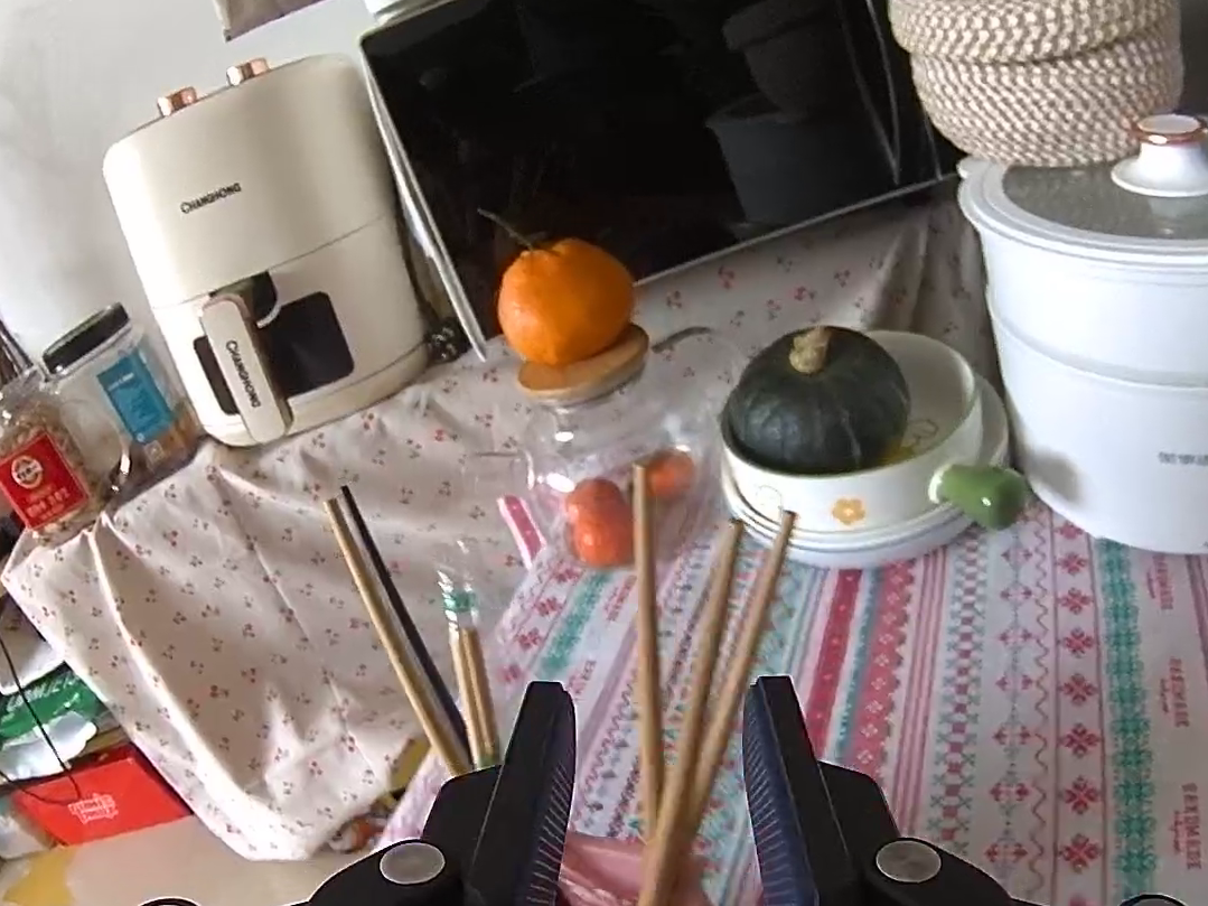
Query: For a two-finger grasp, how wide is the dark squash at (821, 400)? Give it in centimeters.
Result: To grasp the dark squash at (821, 400), the gripper must open about 10.4 cm.
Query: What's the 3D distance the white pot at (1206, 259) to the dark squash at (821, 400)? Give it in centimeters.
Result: As the crow flies, the white pot at (1206, 259) to the dark squash at (821, 400) is 21.6 cm.
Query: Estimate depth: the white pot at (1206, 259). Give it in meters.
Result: The distance between the lens and the white pot at (1206, 259) is 0.271 m.
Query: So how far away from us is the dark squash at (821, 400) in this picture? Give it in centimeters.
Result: Seen from the camera, the dark squash at (821, 400) lies at a depth of 43.1 cm.
